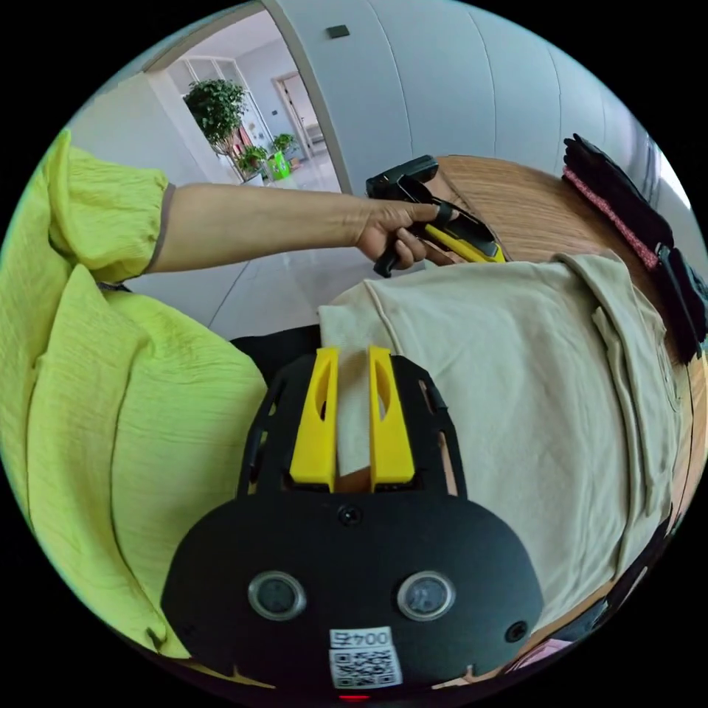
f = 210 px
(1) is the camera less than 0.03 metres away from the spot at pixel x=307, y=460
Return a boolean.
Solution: False
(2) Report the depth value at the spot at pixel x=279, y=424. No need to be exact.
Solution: 0.07 metres
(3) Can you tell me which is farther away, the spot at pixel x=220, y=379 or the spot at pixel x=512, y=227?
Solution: The spot at pixel x=512, y=227
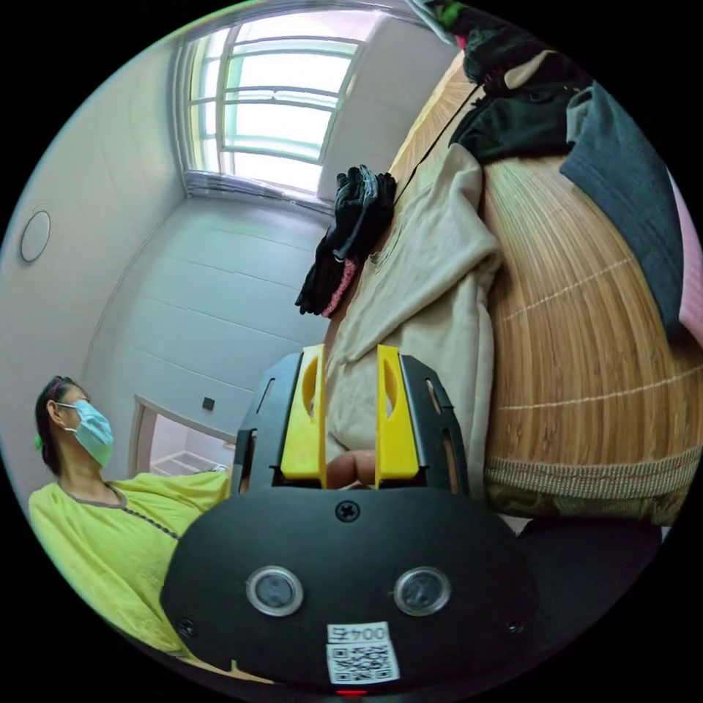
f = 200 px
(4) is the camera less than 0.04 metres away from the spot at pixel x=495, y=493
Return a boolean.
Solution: False
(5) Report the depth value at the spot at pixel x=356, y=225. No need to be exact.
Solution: 0.56 metres
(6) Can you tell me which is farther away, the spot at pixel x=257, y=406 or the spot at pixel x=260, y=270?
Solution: The spot at pixel x=260, y=270
